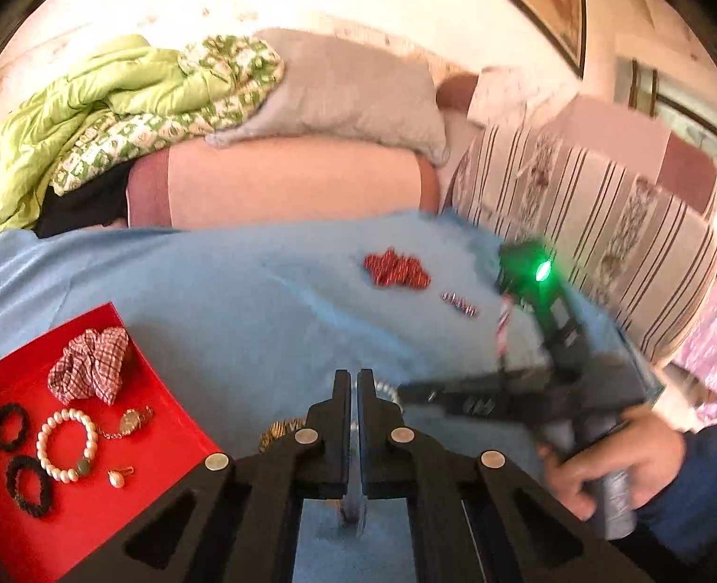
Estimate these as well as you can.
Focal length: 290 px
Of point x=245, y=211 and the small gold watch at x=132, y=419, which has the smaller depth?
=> small gold watch at x=132, y=419
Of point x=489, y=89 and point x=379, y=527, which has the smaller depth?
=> point x=379, y=527
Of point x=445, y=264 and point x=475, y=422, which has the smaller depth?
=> point x=475, y=422
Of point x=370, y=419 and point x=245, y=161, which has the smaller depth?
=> point x=370, y=419
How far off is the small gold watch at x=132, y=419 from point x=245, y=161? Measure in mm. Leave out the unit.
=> 524
